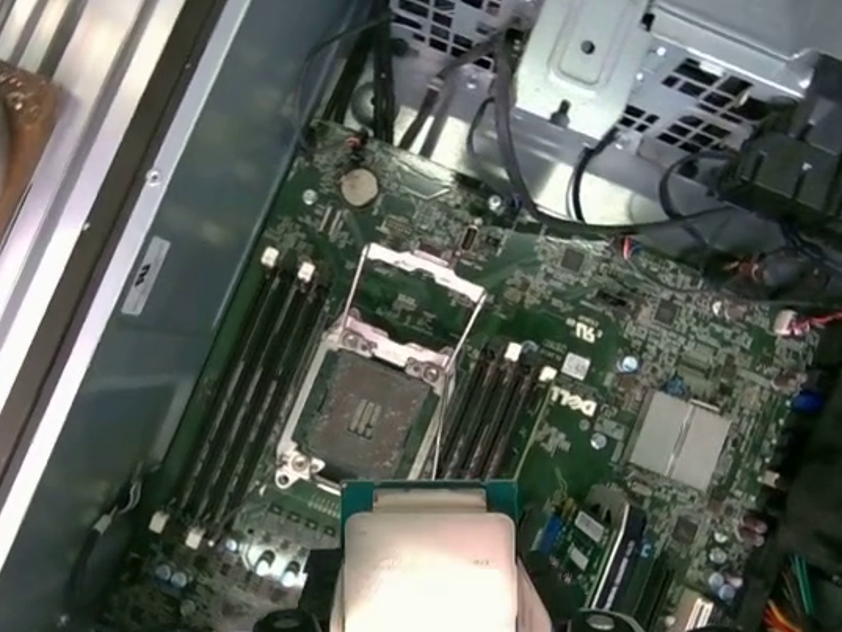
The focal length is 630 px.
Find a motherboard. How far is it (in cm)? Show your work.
Pixel: (414, 334)
Edge pixels: (206, 368), (743, 583)
Size in pixels = √((743 - 206)² + (583 - 368)²) = 578 px
Physical size ≈ 30.7 cm
Depth = focal length · physical size / size in pixels = 630 · 30.7 / 578 = 33.5 cm
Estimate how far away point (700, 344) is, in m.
0.338
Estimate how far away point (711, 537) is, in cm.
33.1
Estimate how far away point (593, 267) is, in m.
0.340
